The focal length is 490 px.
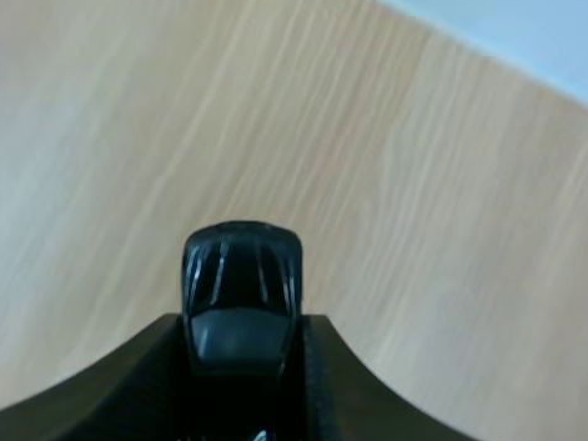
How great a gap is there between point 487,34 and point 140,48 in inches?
5.98

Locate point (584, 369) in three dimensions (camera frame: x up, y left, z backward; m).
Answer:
(-0.064, -0.126, -0.209)

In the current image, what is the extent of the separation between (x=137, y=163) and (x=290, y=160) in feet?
0.203

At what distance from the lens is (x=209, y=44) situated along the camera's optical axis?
0.202 m

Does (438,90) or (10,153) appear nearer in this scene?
(10,153)

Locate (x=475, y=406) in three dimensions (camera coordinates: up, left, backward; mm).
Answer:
(-77, -75, -202)

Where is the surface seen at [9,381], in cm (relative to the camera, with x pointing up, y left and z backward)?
(-6.0, 10.6, -18.3)

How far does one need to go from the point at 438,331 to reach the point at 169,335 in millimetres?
133

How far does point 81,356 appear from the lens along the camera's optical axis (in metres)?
0.187

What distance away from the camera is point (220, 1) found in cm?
20.4

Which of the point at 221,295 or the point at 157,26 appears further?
the point at 157,26

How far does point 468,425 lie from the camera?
20.1 centimetres

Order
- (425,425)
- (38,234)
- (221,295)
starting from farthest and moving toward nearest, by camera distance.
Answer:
(38,234)
(221,295)
(425,425)

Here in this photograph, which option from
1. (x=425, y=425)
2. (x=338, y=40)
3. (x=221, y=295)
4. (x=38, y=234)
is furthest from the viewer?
(x=338, y=40)

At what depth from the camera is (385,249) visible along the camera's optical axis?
0.667 ft

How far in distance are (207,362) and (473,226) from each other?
14.6 cm

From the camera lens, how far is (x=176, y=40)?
7.91 inches

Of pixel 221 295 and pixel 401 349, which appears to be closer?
pixel 221 295

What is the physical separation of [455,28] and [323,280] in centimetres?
12.7

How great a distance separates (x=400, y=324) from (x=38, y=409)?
15.5cm

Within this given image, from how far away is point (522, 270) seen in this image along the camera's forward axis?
0.687 feet

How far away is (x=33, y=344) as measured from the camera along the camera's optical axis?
0.185 metres

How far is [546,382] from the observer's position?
0.206 m
